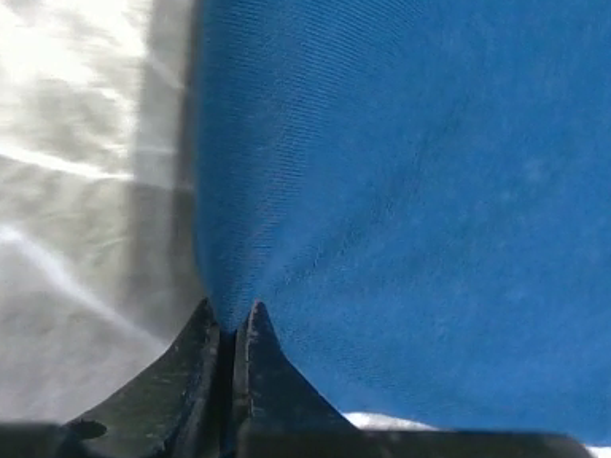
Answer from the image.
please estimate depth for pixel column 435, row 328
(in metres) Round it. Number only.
0.19
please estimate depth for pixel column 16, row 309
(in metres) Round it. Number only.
0.14
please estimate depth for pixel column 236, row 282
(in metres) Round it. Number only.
0.14
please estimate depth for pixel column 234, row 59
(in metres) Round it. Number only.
0.13
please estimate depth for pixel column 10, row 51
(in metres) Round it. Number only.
0.12
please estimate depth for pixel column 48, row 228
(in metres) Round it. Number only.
0.14
